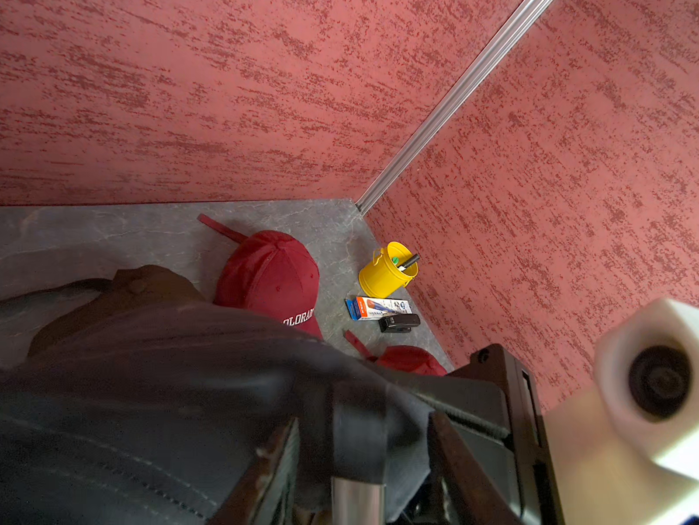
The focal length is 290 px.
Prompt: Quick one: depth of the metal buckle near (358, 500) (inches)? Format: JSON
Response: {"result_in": 3.6}

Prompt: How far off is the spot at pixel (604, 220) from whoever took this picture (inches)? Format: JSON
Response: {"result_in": 22.5}

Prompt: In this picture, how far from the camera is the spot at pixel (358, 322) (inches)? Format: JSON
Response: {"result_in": 26.0}

